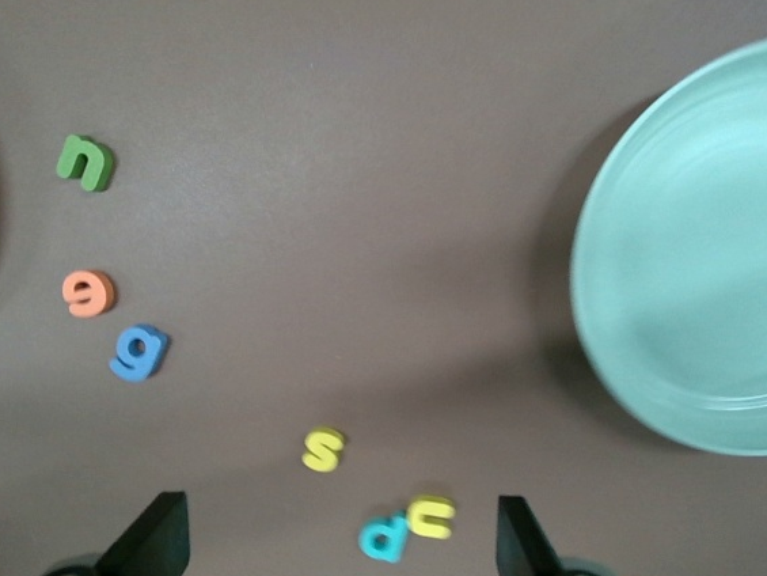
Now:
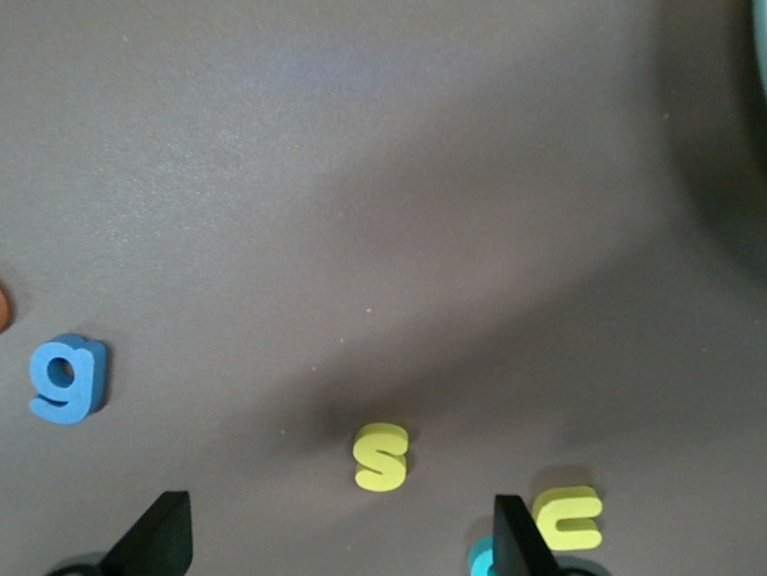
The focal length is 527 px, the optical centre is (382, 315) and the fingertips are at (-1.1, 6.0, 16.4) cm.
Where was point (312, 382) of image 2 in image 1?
[291, 392]
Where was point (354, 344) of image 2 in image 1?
[324, 375]
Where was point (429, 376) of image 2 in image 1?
[365, 406]
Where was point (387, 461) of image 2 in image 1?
[326, 452]
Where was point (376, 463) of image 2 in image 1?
[319, 452]
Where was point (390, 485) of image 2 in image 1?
[324, 468]
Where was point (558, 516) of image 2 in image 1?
[425, 513]
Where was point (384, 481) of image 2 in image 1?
[321, 465]
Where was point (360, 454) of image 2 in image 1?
[310, 443]
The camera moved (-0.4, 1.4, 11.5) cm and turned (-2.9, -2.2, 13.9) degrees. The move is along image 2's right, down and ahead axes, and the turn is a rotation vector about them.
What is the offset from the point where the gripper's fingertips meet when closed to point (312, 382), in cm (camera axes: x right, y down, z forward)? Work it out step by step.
In image 1: (291, 392)
Lens distortion: small, but the parallax is too slight for a reliable depth
Depth by eye ≈ 19.4 cm
Right of the camera = (x - centre x) * depth / focal length = (312 - 382) * 19.4 / 527 = -2.6 cm
Down from the camera = (y - centre y) * depth / focal length = (382 - 315) * 19.4 / 527 = 2.5 cm
From the fingertips = (right, down, depth) - fingertips = (-2.6, 2.5, 19.4) - (-1.1, 6.0, 16.4) = (-1.5, -3.5, 3.0) cm
Between the fingers? no
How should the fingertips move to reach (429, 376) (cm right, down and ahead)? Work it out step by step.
In image 1: (365, 406)
Lens distortion: small
With the camera's turn undone = (365, 406) rotated by (2.9, 2.2, -13.9) degrees = (404, 378)
Parallax in x = 404 - 429 = -25 px
Pixels from centre = 404 - 382 = 22 px
Depth = (focal length * move right - pixels from centre * move ahead) / parallax = (527 * (-0.4) - 22 * 11.5) / (-25) = (-210.8 - 253) / (-25) = -463.8 / (-25) = 18.6 cm
Right of the camera = (x - centre x) * depth / focal length = (429 - 382) * 18.6 / 527 = 1.7 cm
Down from the camera = (y - centre y) * depth / focal length = (376 - 315) * 18.6 / 527 = 2.2 cm
From the fingertips = (right, down, depth) - fingertips = (1.7, 2.2, 18.6) - (-1.1, 6.0, 16.4) = (2.8, -3.8, 2.2) cm
Between the fingers? no
